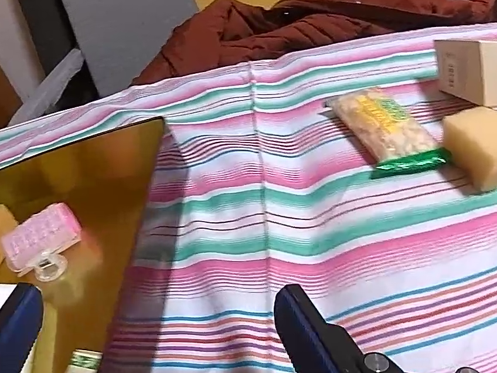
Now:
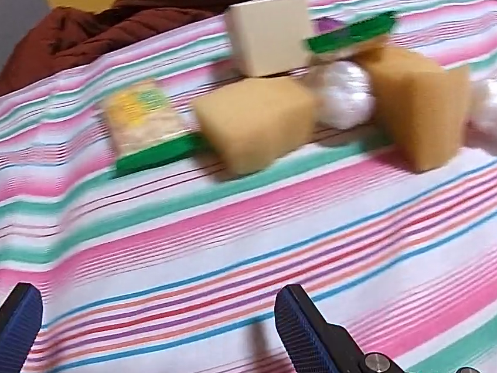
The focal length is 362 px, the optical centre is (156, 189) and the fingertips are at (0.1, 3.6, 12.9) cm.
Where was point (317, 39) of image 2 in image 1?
out of view
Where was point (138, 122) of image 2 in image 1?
[392, 129]
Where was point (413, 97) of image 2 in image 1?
out of view
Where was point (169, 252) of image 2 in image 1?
[445, 253]
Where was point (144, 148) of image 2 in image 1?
[405, 155]
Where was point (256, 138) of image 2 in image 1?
out of view
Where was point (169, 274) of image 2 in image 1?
[451, 272]
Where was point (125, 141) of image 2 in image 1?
[388, 146]
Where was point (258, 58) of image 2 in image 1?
[488, 91]
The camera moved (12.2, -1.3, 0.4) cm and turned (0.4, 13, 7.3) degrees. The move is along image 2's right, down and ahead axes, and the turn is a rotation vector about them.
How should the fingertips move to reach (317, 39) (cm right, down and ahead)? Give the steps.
Same point in image 1: out of view, so can't triangulate
Depth ≈ 18.3 cm
Right of the camera ≈ 9.4 cm
Down from the camera ≈ -8.8 cm
Offset = (right, down, depth) − fingertips = (9.4, -8.8, 18.3) − (0.1, 3.6, 12.9) = (9.3, -12.4, 5.4) cm
Would closing now pinch that exact spot? no
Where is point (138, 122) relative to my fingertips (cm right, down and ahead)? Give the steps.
Same point in image 1: (392, 129)
Lens distortion: too large to triangulate
Depth ≈ 24.4 cm
Right of the camera = (x − centre x) × depth ÷ focal length = (138 − 156) × 24.4 ÷ 362 = -1.2 cm
Down from the camera = (y − centre y) × depth ÷ focal length = (122 − 189) × 24.4 ÷ 362 = -4.5 cm
Offset = (right, down, depth) − fingertips = (-1.2, -4.5, 24.4) − (0.1, 3.6, 12.9) = (-1.3, -8.1, 11.5) cm
Would closing now pinch that exact spot? no
